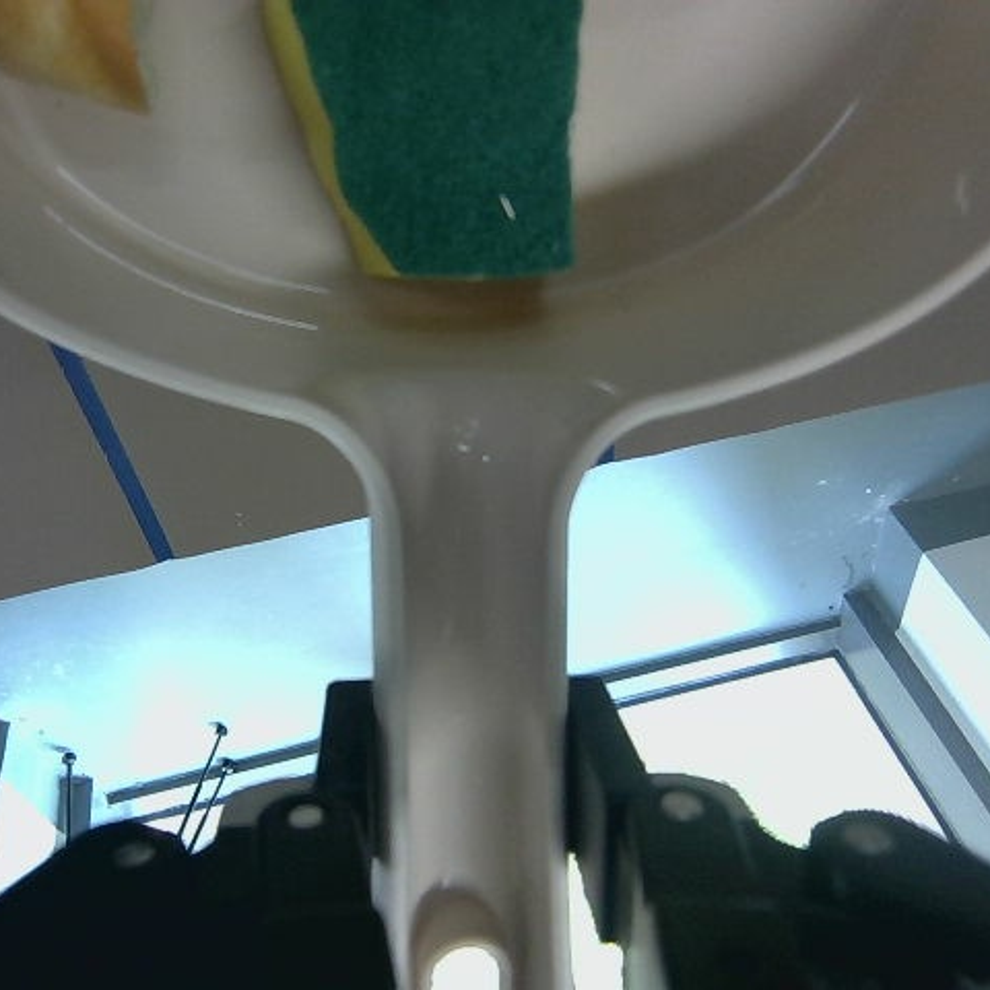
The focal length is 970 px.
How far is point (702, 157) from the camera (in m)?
0.197
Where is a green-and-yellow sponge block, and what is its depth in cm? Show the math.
Position in the image: (436, 104)
Edge pixels: (306, 139), (568, 139)
Size in the image = 568 - 306 = 262 px
True size ~ 5.0 cm
Depth = focal length * true size / size in the image = 970 * 5.0 / 262 = 18.5 cm
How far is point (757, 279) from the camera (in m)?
0.183
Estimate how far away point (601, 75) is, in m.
0.191
